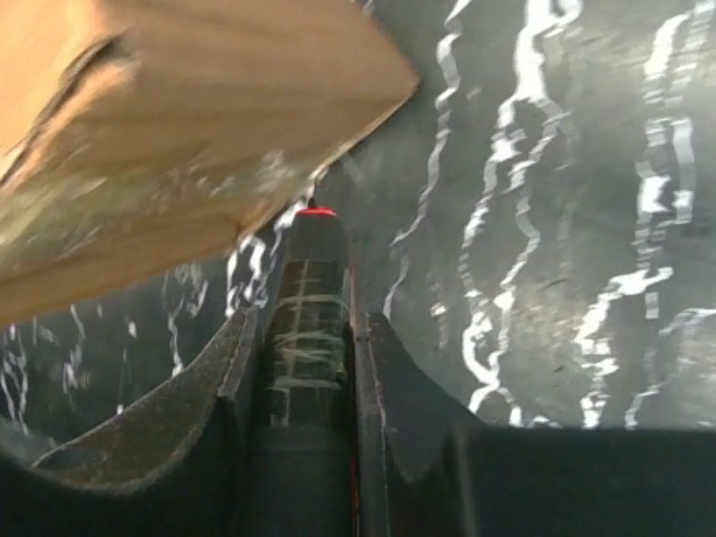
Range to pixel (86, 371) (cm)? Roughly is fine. Measured from the camera, pixel (86, 371) is 44 cm away.
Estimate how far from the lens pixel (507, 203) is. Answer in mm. The camera sees pixel (507, 203) at a depth of 324 mm.
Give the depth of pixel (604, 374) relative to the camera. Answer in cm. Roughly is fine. From where the picture was taken, pixel (604, 374) is about 32 cm away.
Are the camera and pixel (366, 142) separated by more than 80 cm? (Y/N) N
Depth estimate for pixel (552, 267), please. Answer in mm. The distance between the lens and pixel (552, 267) is 323 mm.
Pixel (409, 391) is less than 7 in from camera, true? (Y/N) Y
